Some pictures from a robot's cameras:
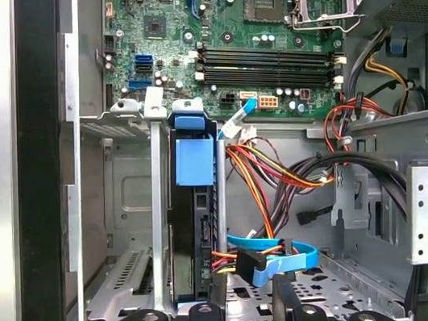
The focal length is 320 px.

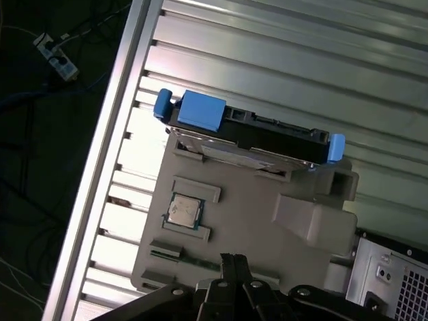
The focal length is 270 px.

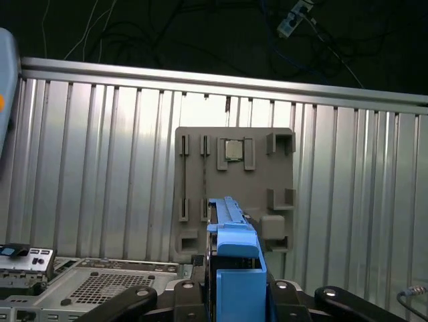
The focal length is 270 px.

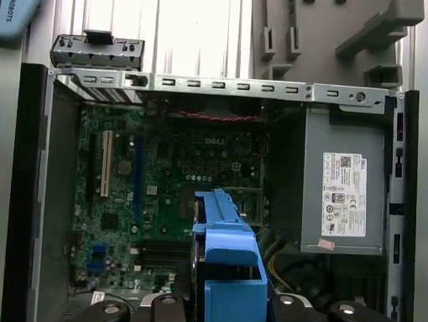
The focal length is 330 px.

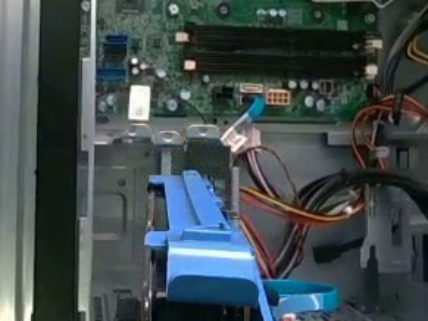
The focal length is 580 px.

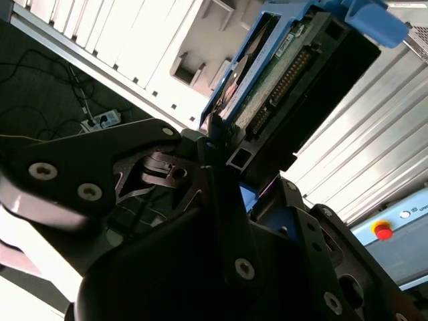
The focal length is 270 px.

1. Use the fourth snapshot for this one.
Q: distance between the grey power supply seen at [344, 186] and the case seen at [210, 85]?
15.7cm
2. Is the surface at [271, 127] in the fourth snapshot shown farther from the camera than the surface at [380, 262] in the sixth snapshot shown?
Nope
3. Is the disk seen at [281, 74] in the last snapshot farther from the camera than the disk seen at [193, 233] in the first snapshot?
Nope
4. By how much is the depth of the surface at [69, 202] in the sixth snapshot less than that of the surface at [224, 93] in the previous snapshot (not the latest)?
36.6cm
